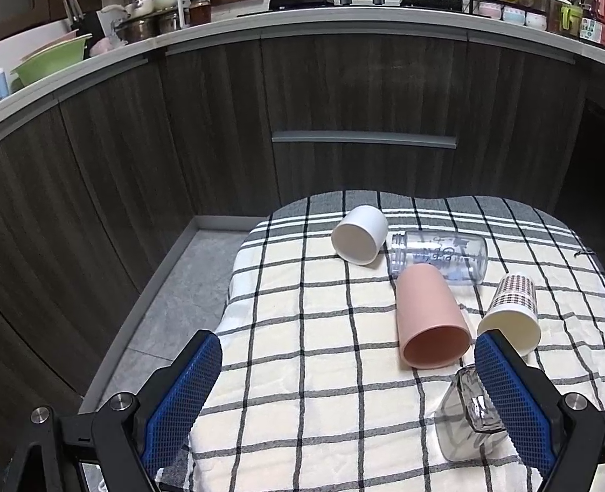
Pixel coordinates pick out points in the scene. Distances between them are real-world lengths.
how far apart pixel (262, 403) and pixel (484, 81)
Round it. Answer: 97 cm
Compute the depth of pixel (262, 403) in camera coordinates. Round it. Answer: 32 cm
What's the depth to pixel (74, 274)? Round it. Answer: 73 cm
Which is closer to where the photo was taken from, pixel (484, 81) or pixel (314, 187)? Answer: Pixel (484, 81)
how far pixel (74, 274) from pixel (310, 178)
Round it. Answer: 81 cm
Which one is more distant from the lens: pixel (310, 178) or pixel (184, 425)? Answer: Pixel (310, 178)
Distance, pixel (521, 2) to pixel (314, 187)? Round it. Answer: 110 cm
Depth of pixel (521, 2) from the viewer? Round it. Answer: 79 cm
